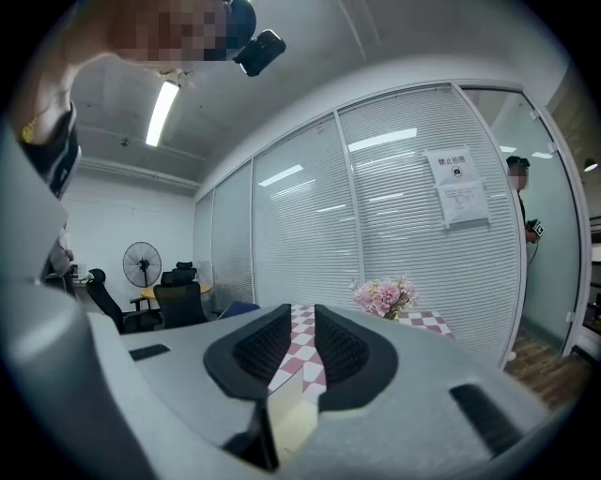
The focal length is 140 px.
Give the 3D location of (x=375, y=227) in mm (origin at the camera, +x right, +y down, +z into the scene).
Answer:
(464, -71, 828)

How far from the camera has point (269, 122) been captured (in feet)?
4.836

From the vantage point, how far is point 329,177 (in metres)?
1.018

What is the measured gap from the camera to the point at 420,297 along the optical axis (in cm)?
64.9

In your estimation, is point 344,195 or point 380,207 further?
point 344,195

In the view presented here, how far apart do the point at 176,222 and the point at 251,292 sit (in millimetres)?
2605

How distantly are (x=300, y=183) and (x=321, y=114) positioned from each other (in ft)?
2.285

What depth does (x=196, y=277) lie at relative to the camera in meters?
2.484

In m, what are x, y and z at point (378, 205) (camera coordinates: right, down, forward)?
(0.491, -0.208, 0.817)

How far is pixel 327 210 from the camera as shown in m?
1.016

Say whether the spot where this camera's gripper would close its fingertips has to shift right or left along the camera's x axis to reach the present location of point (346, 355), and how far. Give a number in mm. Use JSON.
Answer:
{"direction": "right", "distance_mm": 32}

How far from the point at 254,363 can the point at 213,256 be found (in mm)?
2401

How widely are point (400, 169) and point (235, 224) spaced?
1.762 meters

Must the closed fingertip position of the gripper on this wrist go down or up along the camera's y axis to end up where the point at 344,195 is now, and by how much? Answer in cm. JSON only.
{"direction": "up", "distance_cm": 35.7}

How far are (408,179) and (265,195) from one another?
4.080ft

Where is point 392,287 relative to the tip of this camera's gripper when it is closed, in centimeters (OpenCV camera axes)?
(23.6, 6.9, 20.1)

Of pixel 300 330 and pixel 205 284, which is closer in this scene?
pixel 300 330

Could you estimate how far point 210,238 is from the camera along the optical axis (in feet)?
6.963

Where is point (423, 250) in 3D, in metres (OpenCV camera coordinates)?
(0.699, 0.070, 0.664)

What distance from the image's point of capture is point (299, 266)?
112.6 cm

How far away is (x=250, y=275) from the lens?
1466mm

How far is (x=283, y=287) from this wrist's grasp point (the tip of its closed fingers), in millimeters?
1176

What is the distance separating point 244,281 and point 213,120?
288.9cm

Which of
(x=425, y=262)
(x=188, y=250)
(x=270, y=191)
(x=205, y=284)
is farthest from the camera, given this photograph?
(x=188, y=250)

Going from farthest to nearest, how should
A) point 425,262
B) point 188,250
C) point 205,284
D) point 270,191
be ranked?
point 188,250
point 205,284
point 270,191
point 425,262

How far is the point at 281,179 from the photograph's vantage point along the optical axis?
50.92 inches
